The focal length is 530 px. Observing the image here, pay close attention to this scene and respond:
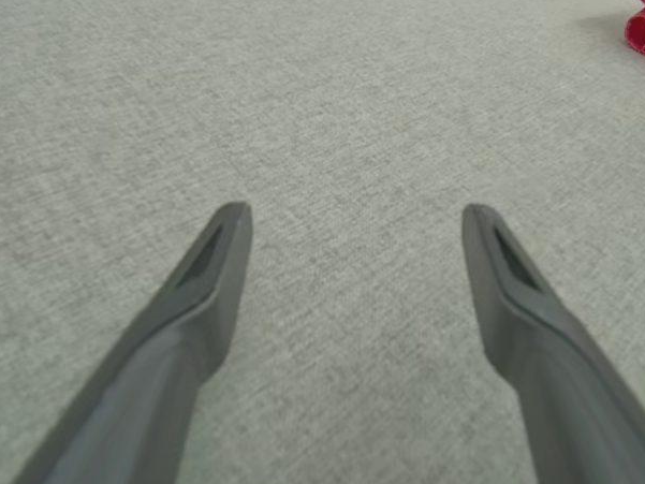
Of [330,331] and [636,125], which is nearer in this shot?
[330,331]

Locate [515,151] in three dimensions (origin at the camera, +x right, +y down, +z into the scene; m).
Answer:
(0.066, -0.031, 0.174)

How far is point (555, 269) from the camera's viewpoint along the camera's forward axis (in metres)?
0.14

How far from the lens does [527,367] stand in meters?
0.08

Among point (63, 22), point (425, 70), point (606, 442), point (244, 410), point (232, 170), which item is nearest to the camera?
point (606, 442)

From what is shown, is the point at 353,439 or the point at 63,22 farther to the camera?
the point at 63,22

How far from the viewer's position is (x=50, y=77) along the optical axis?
154 mm

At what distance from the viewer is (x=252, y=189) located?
0.445 feet

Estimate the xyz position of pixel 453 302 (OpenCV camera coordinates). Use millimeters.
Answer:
(31, 14, 124)

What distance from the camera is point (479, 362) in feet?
0.38

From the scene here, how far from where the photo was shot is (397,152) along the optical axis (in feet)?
0.52

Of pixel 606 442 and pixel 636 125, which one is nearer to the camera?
pixel 606 442

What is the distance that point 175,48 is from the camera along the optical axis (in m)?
0.18

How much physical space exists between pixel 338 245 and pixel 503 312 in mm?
54

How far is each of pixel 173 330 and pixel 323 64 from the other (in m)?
0.14

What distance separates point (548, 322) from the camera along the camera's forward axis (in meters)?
0.08

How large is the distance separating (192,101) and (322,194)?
0.175ft

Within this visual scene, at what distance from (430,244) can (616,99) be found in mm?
152

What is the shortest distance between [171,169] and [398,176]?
0.06m

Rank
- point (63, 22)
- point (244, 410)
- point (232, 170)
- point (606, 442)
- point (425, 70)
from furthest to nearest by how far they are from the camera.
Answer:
point (425, 70) > point (63, 22) > point (232, 170) > point (244, 410) > point (606, 442)

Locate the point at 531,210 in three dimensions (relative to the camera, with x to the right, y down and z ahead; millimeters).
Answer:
(62, -9, 153)

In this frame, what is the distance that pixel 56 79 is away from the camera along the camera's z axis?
154 millimetres

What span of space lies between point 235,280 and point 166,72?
10.5cm
